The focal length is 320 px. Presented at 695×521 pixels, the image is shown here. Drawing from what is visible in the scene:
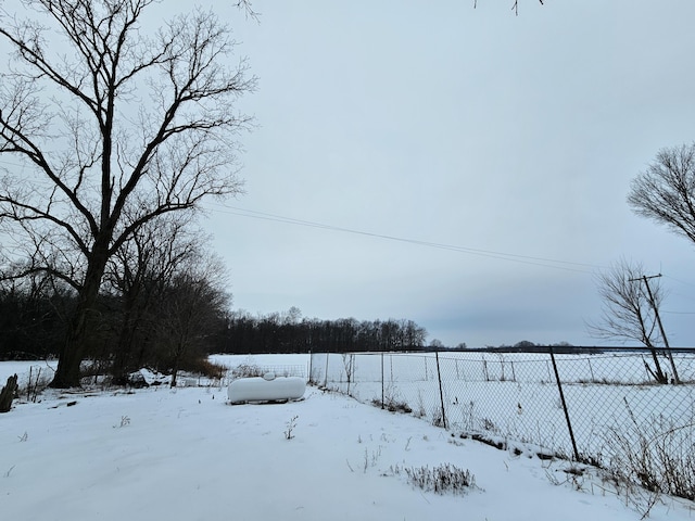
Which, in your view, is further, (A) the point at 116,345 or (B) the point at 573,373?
(B) the point at 573,373

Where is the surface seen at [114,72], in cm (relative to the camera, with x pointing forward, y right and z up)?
(1227, -887, 718)

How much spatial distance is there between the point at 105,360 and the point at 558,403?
2254cm

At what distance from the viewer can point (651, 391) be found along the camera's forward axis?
43.2 feet

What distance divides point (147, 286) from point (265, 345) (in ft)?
192

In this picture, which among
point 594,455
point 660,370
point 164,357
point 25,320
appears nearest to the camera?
point 594,455

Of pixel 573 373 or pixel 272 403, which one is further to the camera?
pixel 573 373

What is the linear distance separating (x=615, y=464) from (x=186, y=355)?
842 inches

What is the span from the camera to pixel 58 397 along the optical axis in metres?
9.39

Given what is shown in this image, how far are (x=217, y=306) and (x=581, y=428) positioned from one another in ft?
64.9

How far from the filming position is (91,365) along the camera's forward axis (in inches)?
657

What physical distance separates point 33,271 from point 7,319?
32.3 metres

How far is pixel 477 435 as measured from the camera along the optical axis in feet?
20.0

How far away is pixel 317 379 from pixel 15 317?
34296 millimetres

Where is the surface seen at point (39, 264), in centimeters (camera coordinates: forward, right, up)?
(1266, -1211, -15)

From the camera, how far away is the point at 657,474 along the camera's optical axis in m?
4.13

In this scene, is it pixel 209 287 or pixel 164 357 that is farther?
pixel 164 357

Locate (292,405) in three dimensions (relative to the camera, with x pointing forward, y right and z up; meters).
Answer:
(9.62, -1.64, -4.33)

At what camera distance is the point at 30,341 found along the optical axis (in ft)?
107

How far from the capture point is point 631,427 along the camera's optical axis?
8336 millimetres

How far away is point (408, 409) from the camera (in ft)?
29.8

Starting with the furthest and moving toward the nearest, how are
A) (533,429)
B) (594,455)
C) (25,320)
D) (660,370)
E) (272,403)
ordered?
1. (25,320)
2. (660,370)
3. (272,403)
4. (533,429)
5. (594,455)

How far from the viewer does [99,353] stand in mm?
18594
